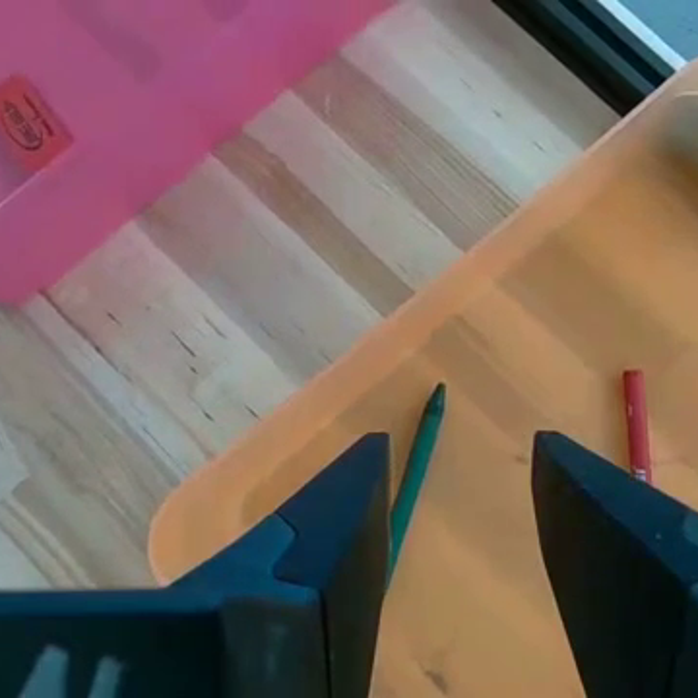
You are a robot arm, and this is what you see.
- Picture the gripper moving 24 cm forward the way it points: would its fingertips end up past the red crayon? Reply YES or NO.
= YES.
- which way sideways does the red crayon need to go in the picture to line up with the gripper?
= left
